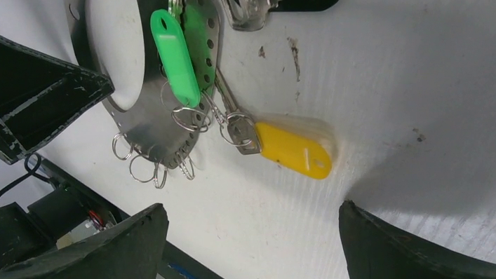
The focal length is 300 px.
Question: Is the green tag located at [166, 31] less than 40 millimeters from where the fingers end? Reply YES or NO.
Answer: NO.

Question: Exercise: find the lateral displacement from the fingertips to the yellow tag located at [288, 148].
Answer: About 1.7 centimeters right.

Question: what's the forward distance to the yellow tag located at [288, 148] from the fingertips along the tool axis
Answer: Roughly 2.1 centimeters.

